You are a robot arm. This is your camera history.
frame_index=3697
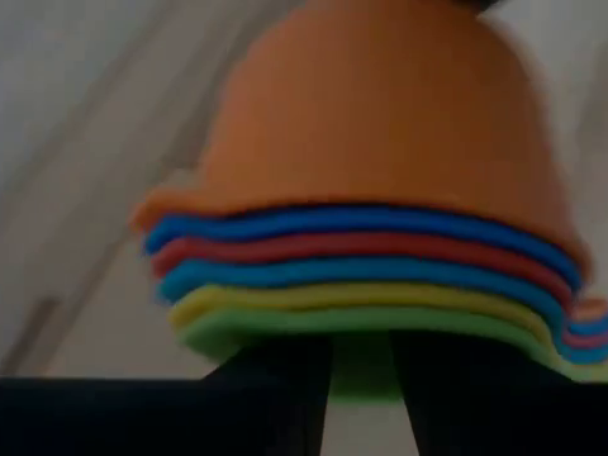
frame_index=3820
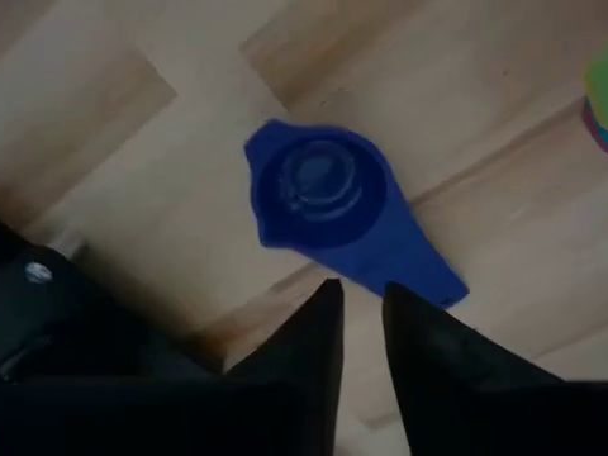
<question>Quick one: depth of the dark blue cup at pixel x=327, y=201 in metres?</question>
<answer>0.168</answer>
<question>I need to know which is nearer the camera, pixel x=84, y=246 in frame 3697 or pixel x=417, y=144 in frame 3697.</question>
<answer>pixel x=417, y=144 in frame 3697</answer>
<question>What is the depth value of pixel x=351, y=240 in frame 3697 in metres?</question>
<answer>0.067</answer>
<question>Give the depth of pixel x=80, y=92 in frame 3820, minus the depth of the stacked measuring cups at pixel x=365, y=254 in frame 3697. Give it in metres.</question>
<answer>0.091</answer>
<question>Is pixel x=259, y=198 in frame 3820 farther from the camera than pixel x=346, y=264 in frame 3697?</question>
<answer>yes</answer>
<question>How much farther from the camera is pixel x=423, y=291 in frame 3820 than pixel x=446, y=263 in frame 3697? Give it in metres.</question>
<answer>0.120</answer>
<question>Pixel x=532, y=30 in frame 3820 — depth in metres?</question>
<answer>0.144</answer>
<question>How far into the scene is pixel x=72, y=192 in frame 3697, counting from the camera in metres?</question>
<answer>0.127</answer>
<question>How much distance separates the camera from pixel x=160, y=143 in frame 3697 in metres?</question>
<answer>0.133</answer>
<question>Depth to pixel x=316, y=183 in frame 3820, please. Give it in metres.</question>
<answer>0.164</answer>
